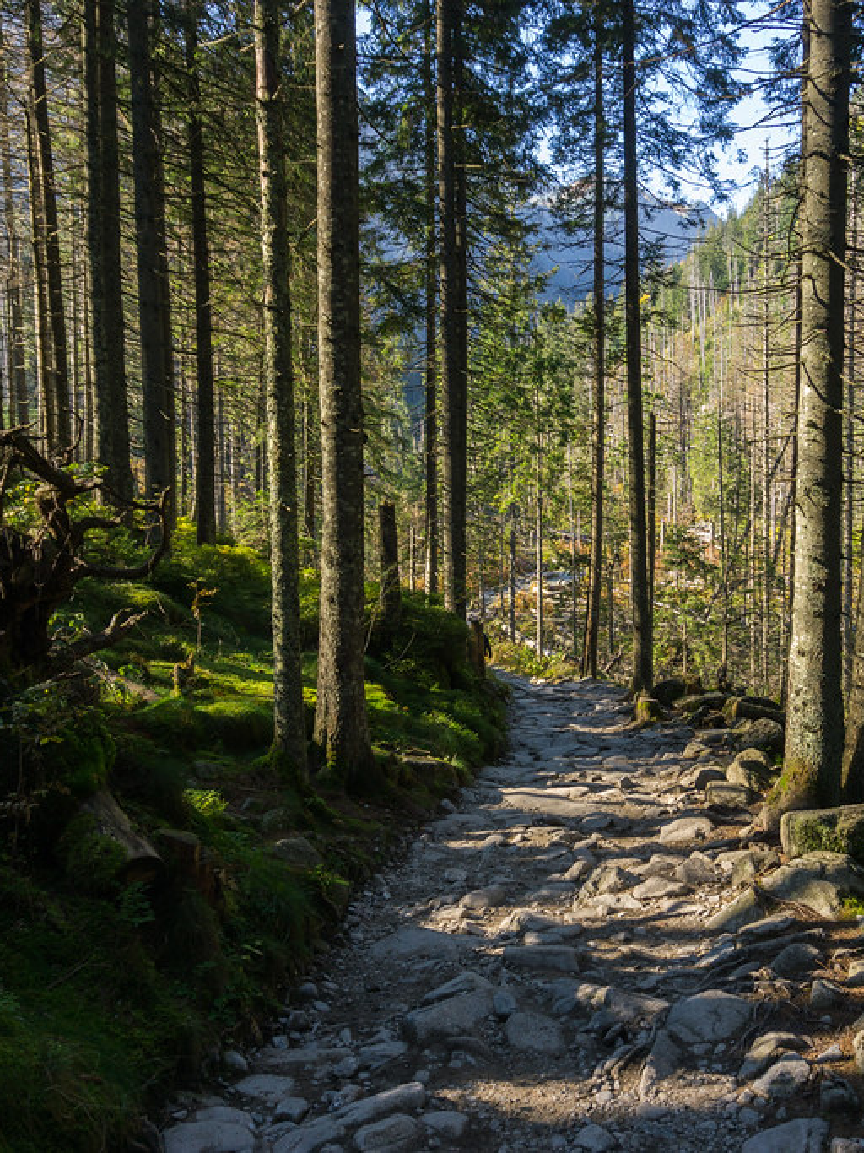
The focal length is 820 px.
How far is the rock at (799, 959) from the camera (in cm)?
509.8
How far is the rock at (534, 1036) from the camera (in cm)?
482.0
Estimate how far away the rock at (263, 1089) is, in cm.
426.2
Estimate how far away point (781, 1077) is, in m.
4.031
